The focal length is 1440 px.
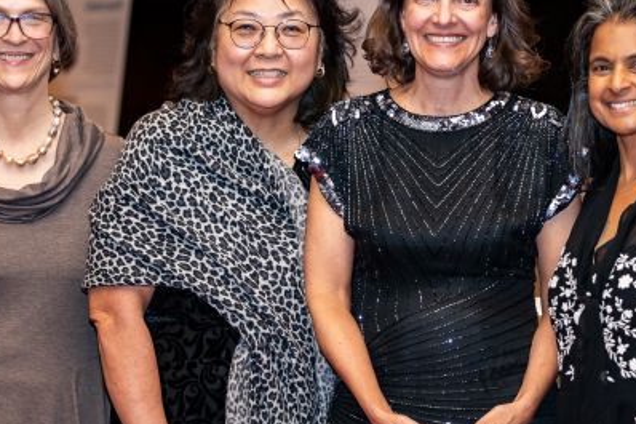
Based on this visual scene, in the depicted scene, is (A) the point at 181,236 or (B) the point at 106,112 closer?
(A) the point at 181,236

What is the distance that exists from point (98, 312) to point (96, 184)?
319mm

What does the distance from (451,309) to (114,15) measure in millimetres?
5232

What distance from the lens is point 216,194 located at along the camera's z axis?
9.64ft

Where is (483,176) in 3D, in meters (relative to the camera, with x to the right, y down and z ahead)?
(0.32, -0.07, 2.80)

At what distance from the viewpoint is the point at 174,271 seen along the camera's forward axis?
2863mm

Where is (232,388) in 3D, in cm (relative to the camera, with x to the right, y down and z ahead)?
(-17, 35, 286)

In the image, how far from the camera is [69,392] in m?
2.99

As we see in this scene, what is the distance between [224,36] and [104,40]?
4.80 meters

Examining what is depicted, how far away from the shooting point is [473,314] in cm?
276

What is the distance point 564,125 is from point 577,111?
0.07 metres

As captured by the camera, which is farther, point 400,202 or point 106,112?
point 106,112

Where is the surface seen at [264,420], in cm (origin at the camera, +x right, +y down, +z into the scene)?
(-11, 41, 286)

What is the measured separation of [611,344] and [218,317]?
2.63ft

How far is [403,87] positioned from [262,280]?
19.3 inches

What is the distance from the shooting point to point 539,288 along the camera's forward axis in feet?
9.49

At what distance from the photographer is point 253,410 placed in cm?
286

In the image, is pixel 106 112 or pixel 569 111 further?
pixel 106 112

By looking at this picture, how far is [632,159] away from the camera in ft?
8.83

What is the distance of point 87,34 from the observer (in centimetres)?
779

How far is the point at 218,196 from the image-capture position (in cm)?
294
